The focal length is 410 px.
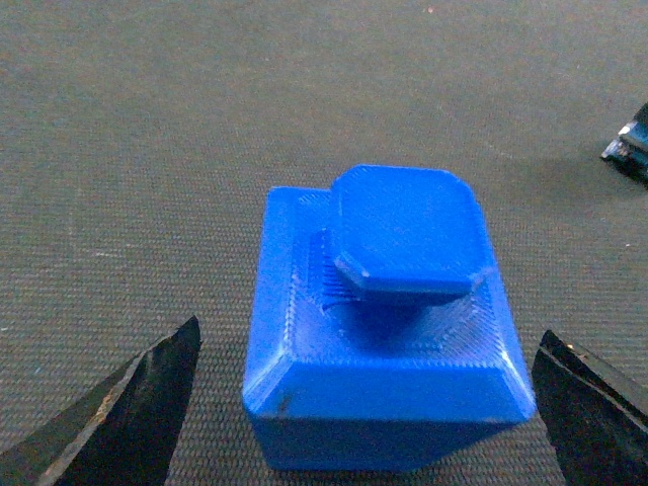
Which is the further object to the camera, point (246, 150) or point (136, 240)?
point (246, 150)

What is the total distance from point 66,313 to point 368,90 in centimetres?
19.2

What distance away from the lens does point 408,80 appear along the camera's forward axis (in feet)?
0.84

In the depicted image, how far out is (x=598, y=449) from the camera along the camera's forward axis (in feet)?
0.25

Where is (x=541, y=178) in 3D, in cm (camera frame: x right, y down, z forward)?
(10.4, -3.7, 20.5)

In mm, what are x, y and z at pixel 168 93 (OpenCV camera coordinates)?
(-91, -87, 224)

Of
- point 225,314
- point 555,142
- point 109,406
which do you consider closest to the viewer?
point 109,406

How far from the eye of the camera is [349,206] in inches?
2.75

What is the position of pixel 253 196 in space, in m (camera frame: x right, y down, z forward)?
(-0.036, -0.025, 0.183)

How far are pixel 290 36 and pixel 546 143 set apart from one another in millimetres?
178

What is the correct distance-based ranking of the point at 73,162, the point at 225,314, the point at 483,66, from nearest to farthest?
the point at 225,314 → the point at 73,162 → the point at 483,66

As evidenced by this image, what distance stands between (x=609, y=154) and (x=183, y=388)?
0.23 metres

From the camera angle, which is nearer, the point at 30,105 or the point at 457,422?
the point at 457,422

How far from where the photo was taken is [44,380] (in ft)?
0.42

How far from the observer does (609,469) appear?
2.91 inches

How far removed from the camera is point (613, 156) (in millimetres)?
212

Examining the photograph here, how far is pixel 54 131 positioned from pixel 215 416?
16.5 centimetres

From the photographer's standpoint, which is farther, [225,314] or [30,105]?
[30,105]

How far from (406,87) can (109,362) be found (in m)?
0.21

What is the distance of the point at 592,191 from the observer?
0.20 m

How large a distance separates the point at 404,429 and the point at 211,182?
14.5 centimetres

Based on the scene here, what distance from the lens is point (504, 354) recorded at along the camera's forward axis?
0.07m

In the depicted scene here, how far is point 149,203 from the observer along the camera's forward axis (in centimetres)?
17.5
